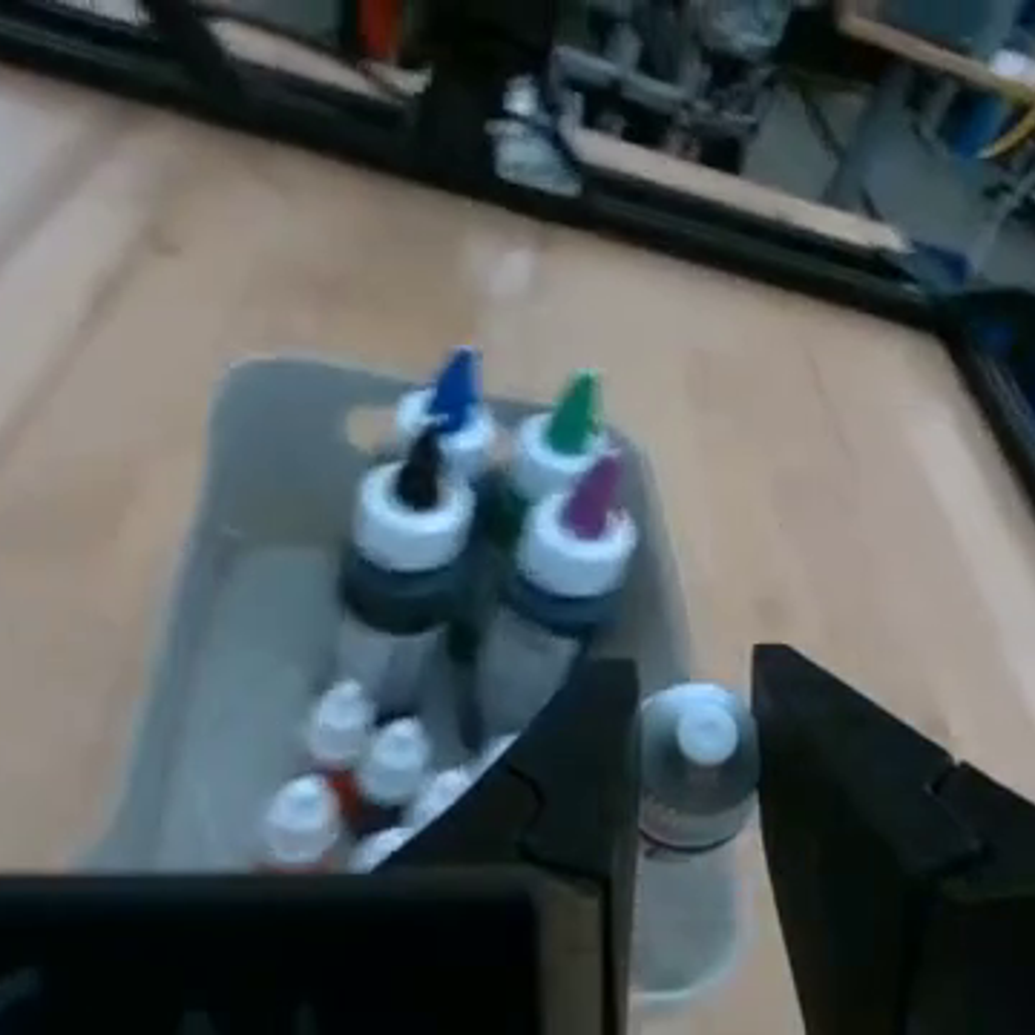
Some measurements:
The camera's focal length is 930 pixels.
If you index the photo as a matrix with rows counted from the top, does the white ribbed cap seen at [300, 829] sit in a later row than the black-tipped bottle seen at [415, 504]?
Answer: yes
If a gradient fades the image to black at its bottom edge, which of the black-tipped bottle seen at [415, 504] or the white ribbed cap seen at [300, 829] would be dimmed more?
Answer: the white ribbed cap
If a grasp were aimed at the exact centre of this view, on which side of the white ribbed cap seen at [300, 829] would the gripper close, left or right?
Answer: right
